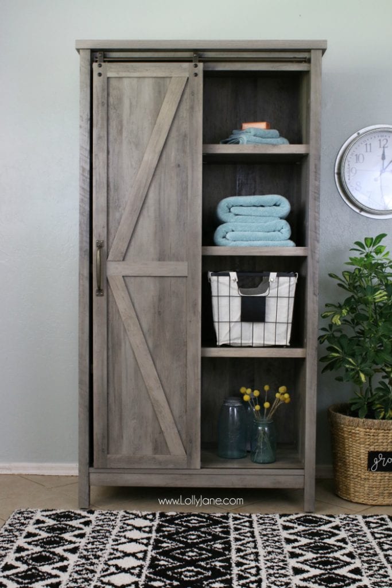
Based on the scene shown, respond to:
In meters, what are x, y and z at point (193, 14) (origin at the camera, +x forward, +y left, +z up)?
(3.17, 0.01, 1.42)

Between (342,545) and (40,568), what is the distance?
3.71 feet

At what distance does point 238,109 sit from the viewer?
123 inches

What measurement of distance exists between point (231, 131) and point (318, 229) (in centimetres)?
77

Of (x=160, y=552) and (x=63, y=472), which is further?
(x=63, y=472)

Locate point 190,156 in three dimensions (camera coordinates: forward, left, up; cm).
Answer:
(268, 2, 59)

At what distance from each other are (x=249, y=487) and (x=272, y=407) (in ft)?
1.29

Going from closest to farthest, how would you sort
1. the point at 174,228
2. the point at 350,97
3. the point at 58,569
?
the point at 58,569
the point at 174,228
the point at 350,97

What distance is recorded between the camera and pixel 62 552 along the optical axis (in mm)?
2309

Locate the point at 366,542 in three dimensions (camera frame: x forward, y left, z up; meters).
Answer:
(2.43, -0.67, -0.97)

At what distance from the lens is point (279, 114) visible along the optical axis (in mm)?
3113

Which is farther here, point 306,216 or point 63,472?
point 63,472

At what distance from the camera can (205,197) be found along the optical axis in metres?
3.16

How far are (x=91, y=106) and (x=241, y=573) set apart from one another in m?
1.98

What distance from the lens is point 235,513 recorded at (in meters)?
2.73

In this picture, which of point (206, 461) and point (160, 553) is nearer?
point (160, 553)

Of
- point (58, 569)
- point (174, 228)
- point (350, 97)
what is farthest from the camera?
point (350, 97)

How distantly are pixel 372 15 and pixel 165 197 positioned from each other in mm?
1505

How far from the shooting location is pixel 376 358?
2758 millimetres

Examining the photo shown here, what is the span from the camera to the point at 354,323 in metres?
2.96

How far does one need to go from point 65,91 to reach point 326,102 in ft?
4.40

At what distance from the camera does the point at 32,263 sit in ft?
10.7

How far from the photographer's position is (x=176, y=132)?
269 cm
